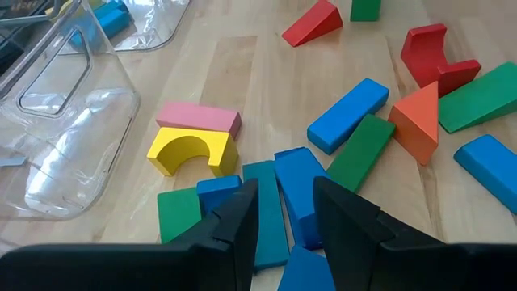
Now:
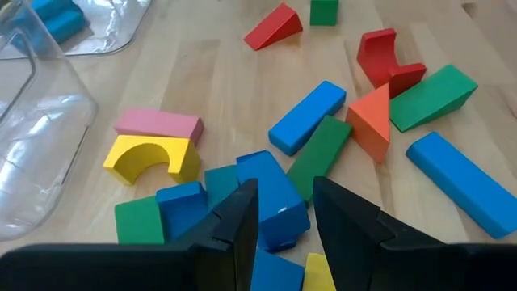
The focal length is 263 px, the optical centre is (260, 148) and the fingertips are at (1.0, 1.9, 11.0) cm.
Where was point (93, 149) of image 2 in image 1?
[136, 140]
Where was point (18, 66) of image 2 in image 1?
[76, 60]
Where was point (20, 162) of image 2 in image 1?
[67, 151]
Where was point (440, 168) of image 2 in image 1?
[494, 173]
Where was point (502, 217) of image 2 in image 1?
out of view
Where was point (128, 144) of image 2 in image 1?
[169, 136]
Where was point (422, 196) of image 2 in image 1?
[472, 201]
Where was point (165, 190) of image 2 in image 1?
[205, 182]
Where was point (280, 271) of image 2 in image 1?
[317, 268]
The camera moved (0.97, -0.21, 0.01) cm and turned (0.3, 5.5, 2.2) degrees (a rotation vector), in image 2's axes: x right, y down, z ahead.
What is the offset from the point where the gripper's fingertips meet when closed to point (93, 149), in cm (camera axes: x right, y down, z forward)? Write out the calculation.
Same point in image 1: (136, 140)
Lens distortion: small, but the parallax is too slight for a reliable depth
Depth by eye ≈ 23.0 cm
Right of the camera ≈ -14.8 cm
Down from the camera ≈ 0.1 cm
From the fingertips = (right, down, depth) - fingertips = (-14.8, 0.1, 23.0) - (1.0, 1.9, 11.0) = (-15.8, -1.8, 12.0) cm
Between the fingers? no
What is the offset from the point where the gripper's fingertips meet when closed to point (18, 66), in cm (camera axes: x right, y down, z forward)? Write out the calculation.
Same point in image 1: (76, 60)
Lens distortion: small
Corrected for the turn = (76, 60) rotated by (-0.3, -5.5, -2.2) degrees = (32, 63)
Disparity in x = 32 - 18 = 14 px
Pixels from centre = 32 - 260 = -228 px
Depth = (focal length * move right - pixels from centre * move ahead) / disparity = (263 * 0.97 - (-228) * 0.01) / 14 = (255.11 - (-2.28)) / 14 = 257.39 / 14 = 18.4 cm
Right of the camera ≈ -17.2 cm
Down from the camera ≈ -5.8 cm
From the fingertips = (right, down, depth) - fingertips = (-17.2, -5.8, 18.4) - (1.0, 1.9, 11.0) = (-18.2, -7.7, 7.4) cm
Between the fingers? no
